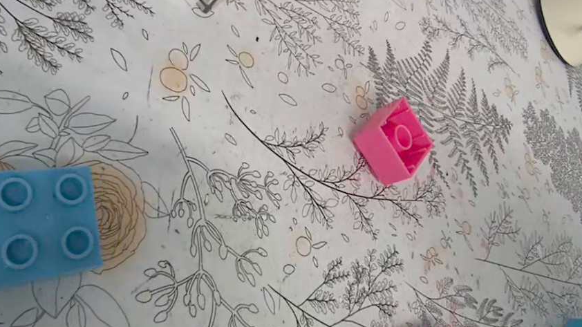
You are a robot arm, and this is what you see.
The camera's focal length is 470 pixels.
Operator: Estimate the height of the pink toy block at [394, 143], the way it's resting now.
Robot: 2.4 cm.
